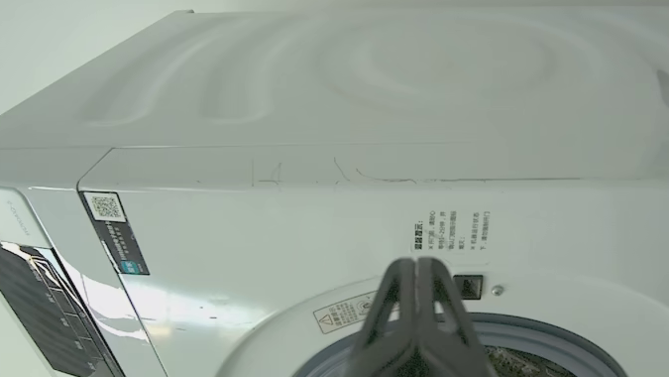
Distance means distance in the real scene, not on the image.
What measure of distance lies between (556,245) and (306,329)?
20.4 cm

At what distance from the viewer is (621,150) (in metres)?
0.295

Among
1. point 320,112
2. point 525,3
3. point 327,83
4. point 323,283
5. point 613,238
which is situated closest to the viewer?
point 613,238

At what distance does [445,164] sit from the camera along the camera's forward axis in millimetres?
300

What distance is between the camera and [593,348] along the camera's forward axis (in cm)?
36.5

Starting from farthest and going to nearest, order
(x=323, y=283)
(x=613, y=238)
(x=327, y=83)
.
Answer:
(x=327, y=83) > (x=323, y=283) > (x=613, y=238)

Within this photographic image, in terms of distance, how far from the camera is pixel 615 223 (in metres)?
0.280

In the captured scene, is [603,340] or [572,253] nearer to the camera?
[572,253]

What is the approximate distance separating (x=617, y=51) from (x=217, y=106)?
1.327ft

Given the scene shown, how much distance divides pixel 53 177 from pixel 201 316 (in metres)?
0.131

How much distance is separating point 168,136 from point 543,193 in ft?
0.842

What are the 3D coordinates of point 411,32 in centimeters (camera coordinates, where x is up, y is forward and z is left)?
(18.6, 59.9, -9.3)

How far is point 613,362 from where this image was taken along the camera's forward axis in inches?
14.66

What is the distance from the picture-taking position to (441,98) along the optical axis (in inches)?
15.63

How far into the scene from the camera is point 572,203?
27.7 cm

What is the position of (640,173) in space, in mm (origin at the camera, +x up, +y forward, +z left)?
(11, 270, -182)

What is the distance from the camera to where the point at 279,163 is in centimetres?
32.0

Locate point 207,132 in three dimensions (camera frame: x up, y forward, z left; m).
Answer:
(0.039, 0.369, 0.088)

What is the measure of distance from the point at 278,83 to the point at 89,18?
0.596 metres

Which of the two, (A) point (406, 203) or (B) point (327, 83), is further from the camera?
(B) point (327, 83)

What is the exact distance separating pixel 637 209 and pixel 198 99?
34.1cm

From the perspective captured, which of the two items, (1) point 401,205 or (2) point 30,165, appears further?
(2) point 30,165

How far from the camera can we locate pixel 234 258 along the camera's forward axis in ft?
1.088
